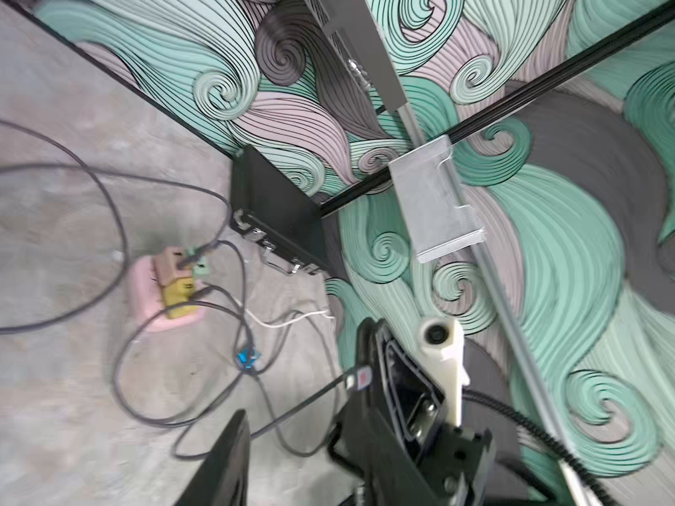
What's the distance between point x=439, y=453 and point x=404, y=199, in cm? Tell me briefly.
The actual distance between point x=439, y=453 and point x=404, y=199 is close to 65.2 centimetres.
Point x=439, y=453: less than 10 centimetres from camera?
Nope.
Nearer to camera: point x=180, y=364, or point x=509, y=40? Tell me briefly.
Between point x=180, y=364 and point x=509, y=40, the one that comes first in depth is point x=180, y=364.
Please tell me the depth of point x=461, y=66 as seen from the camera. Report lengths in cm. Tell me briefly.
In camera coordinates, point x=461, y=66 has a depth of 67.0 centimetres.
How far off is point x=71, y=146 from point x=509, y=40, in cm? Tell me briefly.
The real-world distance between point x=509, y=40 and point x=71, y=146 is approximately 82.4 centimetres.
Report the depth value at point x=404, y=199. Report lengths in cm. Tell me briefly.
From where the picture was taken, point x=404, y=199 is about 76.9 centimetres away.
